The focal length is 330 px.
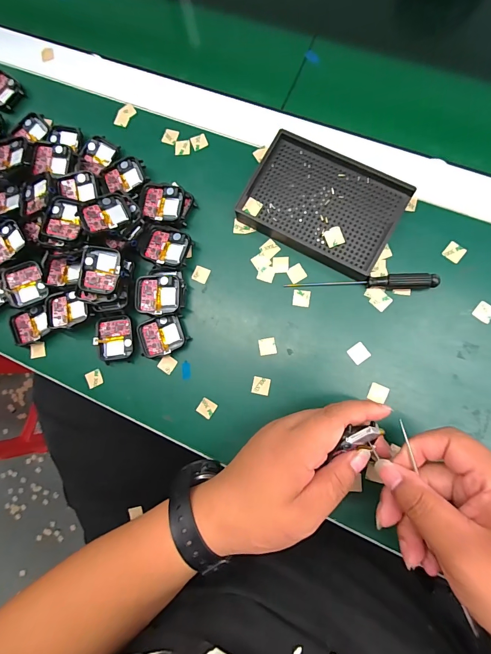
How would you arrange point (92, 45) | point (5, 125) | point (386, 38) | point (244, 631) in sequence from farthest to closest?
point (386, 38) > point (92, 45) > point (5, 125) > point (244, 631)

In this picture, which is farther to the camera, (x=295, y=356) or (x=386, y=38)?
(x=386, y=38)

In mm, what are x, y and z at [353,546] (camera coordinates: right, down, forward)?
(94, 193, 291)

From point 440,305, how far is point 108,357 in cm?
31.2

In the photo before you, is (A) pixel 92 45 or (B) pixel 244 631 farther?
(A) pixel 92 45

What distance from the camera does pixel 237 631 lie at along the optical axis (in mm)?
224

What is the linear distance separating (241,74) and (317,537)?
1.099m

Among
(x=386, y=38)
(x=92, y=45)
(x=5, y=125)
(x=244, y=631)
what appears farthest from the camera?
(x=386, y=38)

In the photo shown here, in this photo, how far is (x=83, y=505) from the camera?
43.4cm

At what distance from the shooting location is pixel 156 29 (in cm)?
71.6

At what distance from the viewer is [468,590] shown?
0.183 m

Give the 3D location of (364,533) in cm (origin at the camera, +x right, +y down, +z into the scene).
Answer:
(9.9, 17.2, 27.6)

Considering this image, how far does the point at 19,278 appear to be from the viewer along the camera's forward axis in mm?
329

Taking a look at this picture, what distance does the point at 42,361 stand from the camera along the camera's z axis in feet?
1.120

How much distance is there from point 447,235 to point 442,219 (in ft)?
0.052

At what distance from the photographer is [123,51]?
671mm

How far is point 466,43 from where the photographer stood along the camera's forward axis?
727mm

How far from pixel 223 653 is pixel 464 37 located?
3.589 ft

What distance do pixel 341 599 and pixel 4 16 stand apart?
2.606 feet

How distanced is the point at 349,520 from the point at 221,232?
0.287 meters

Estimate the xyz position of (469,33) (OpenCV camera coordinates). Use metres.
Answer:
(0.482, -0.630, 0.714)

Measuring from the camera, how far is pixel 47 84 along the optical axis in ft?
1.249

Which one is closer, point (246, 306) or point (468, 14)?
point (246, 306)
